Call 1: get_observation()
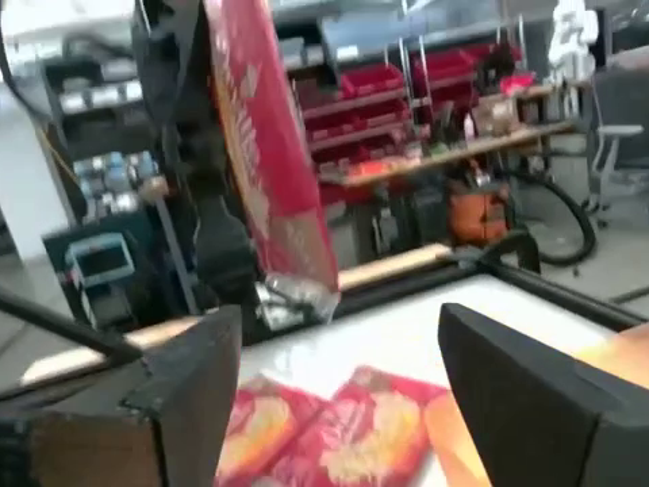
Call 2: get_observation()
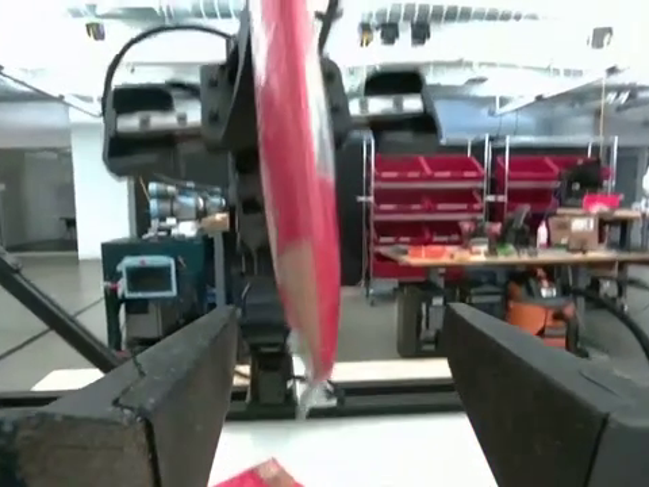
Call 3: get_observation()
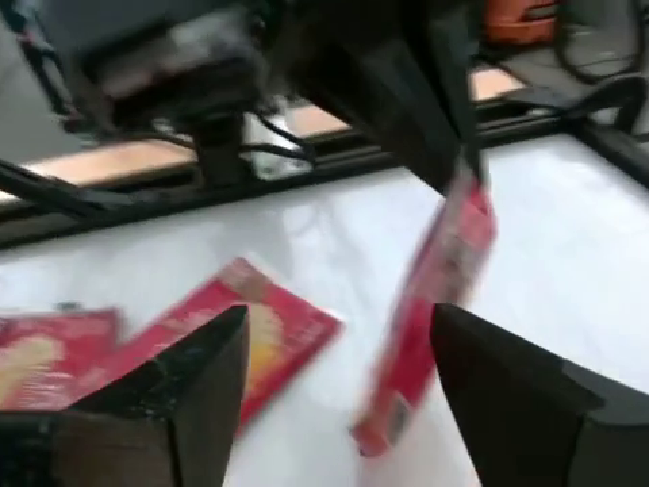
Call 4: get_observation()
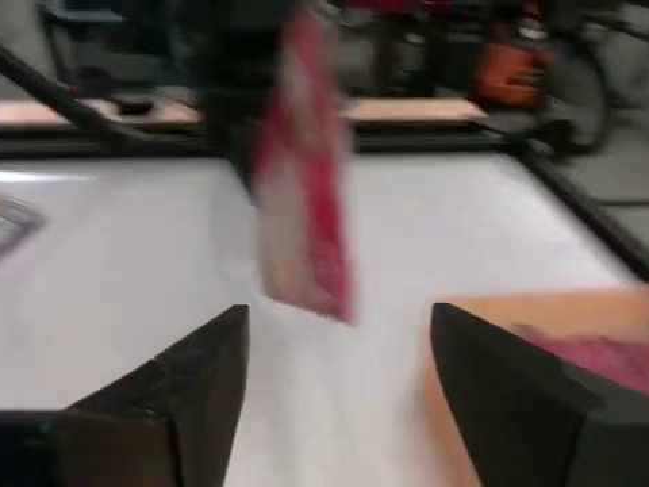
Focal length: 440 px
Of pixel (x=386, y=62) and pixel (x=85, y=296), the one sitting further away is pixel (x=386, y=62).
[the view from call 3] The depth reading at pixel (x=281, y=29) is 0.13 m.
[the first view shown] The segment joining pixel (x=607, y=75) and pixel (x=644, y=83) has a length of 0.22 m.
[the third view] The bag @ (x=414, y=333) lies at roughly 0.13 m from the camera.
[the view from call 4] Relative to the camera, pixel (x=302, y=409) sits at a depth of 0.28 m.
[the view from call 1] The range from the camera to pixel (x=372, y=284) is 0.66 m.
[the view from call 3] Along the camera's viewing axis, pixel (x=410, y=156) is 0.15 m out.
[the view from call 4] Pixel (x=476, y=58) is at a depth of 2.67 m.
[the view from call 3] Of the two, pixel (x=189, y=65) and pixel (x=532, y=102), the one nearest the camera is pixel (x=189, y=65).
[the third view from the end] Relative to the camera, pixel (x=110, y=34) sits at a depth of 3.78 m.
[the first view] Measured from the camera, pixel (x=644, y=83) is 2.86 m away.
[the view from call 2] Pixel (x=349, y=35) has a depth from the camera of 4.19 m.
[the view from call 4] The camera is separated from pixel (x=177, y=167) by 0.49 m.
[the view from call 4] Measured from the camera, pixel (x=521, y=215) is 0.47 m away.
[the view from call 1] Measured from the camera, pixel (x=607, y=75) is 2.87 m away.
